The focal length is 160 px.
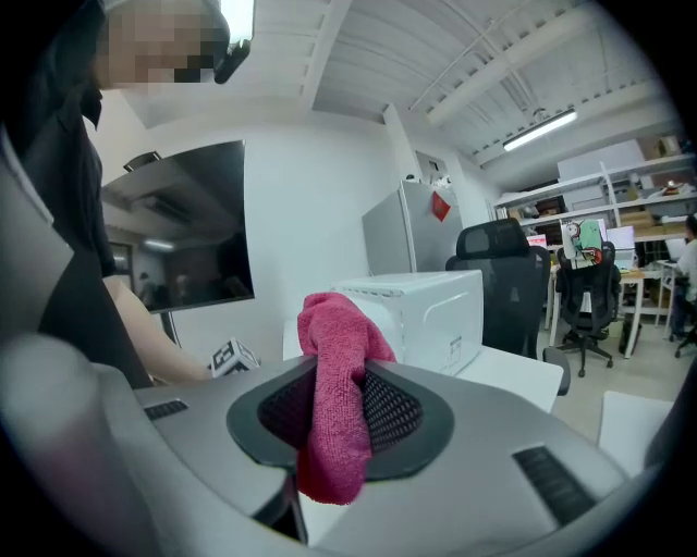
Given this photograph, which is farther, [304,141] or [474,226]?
[304,141]

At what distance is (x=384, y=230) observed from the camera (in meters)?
1.049

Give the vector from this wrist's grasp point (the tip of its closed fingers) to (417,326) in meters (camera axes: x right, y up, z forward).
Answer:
(0.138, -0.041, 0.176)

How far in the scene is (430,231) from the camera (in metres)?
0.866

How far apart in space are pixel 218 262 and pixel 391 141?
6.533ft

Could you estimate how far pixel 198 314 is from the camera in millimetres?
904

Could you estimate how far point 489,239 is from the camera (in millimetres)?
622

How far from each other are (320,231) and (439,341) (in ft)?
3.626

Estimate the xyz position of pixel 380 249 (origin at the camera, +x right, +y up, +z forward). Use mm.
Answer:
(240, 187, 1135)

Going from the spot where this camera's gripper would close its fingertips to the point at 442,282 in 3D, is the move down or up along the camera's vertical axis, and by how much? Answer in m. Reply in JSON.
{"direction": "up", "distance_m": 0.040}

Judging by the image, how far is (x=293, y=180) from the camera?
1.157 meters

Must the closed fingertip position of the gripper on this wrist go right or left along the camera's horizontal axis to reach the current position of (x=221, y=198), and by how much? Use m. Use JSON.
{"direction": "left", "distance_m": 0.495}

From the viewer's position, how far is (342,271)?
4.168ft

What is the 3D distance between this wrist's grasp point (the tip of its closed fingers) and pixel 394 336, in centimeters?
22.9

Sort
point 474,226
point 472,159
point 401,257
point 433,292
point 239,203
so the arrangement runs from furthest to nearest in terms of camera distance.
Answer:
point 472,159 > point 401,257 > point 474,226 > point 239,203 > point 433,292

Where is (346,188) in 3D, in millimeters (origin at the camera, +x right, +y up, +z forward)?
(3, 744, 1301)

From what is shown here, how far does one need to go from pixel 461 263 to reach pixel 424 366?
2.290 ft

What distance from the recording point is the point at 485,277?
659 mm

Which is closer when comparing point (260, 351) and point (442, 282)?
point (442, 282)

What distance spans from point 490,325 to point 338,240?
1.125 m

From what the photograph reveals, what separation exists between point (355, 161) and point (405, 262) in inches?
43.62

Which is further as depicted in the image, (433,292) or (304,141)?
(304,141)

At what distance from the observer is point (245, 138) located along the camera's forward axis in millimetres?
1019

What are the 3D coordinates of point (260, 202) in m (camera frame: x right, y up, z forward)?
(-0.633, 0.542, 1.077)

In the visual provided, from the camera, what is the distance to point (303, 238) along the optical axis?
46.29 inches

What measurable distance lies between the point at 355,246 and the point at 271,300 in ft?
2.499

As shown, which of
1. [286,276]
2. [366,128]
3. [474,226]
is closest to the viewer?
[474,226]
